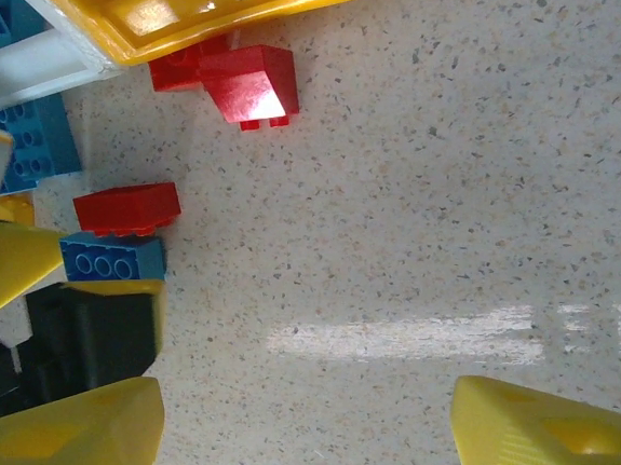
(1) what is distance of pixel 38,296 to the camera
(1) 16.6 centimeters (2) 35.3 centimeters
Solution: 1
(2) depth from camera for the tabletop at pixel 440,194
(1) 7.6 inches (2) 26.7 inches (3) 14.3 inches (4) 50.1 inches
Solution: 1
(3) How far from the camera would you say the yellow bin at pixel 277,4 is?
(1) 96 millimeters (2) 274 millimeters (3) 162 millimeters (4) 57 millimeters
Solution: 3
